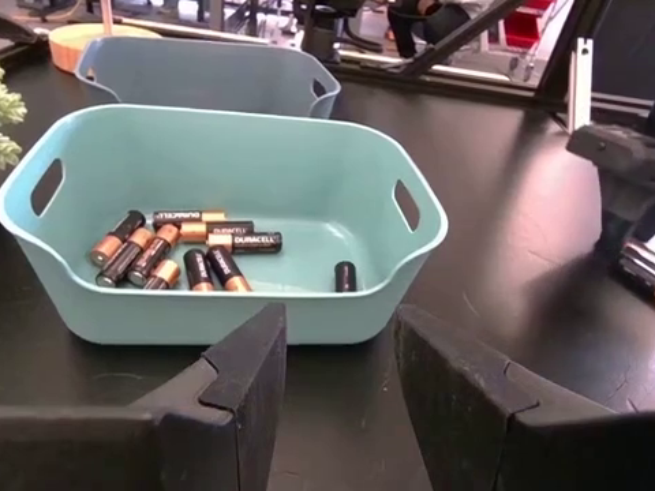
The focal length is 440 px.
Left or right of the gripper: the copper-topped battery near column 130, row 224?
left

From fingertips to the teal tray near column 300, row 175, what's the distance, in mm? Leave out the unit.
238

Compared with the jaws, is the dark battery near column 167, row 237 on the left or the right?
left

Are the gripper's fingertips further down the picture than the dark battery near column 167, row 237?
yes

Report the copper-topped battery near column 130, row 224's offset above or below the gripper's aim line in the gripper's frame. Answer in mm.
35 down

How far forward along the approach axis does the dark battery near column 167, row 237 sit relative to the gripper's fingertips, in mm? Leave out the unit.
199

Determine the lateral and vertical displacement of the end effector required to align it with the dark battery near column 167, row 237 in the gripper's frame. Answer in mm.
106 left, then 42 down

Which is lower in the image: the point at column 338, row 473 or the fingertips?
the point at column 338, row 473

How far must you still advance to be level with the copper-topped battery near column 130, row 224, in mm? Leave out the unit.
208

